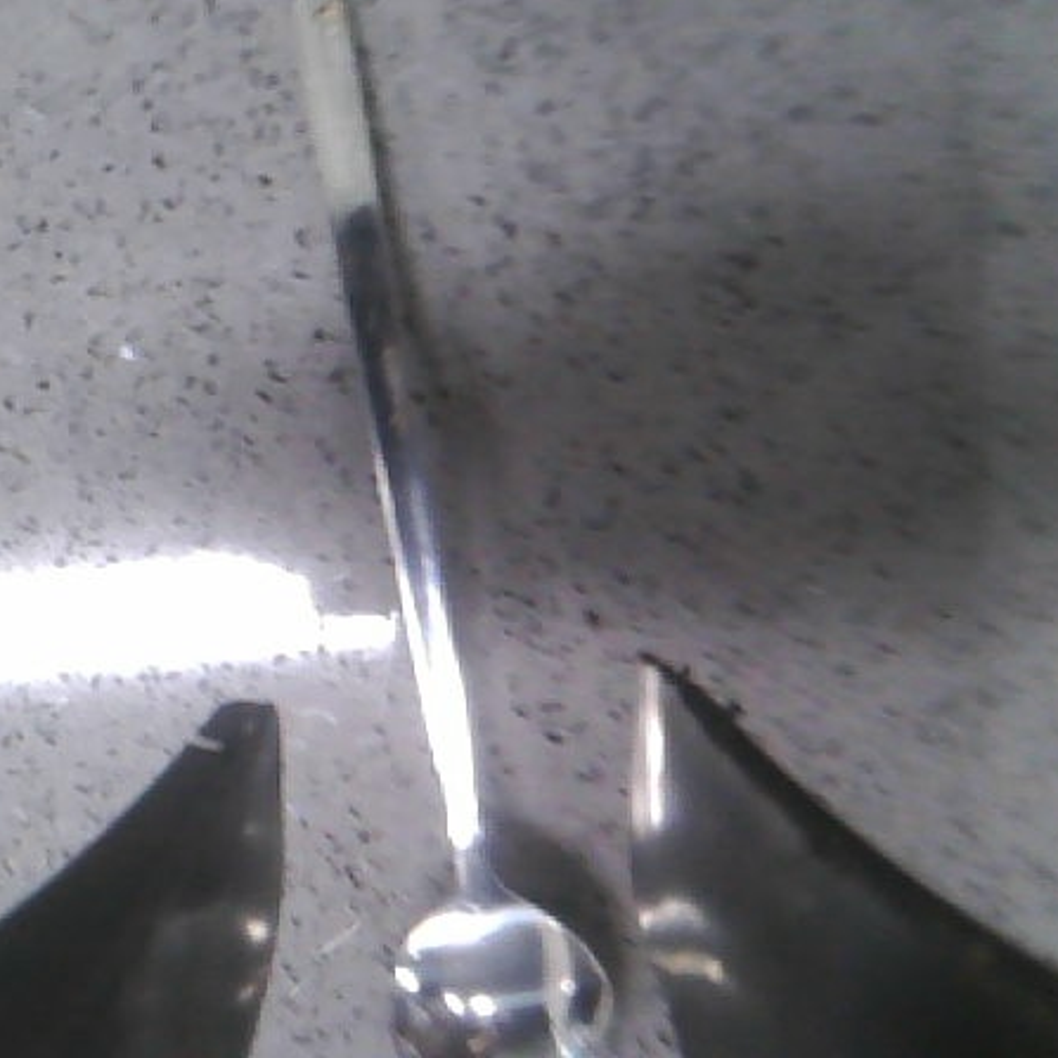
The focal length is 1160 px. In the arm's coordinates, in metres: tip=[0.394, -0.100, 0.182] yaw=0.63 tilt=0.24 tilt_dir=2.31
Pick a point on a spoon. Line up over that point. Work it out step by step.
Spoon: pixel (498, 981)
Where the gripper would land: (477, 602)
Gap right in the image ~ 0.002 m
Gap up in the image ~ -0.066 m
Image right, in the arm's axes = (cos(yaw), sin(yaw)) = (cos(0.63), sin(0.63)) = (0.808, 0.589)
Image up, in the arm's axes = (-sin(yaw), cos(yaw)) = (-0.589, 0.808)
Move = gap right * image right + gap up * image up = 0.002 * (0.808, 0.589) + (-0.066) * (-0.589, 0.808) = (0.040, -0.052) m
New position = tip + move = (0.394, -0.100) + (0.040, -0.052) = (0.434, -0.152) m
Distance to move = sqrt(0.040**2 + (-0.052)**2) = 0.066 m
Already lined up (within 0.02 m)? 0.066 >= 0.02, so no
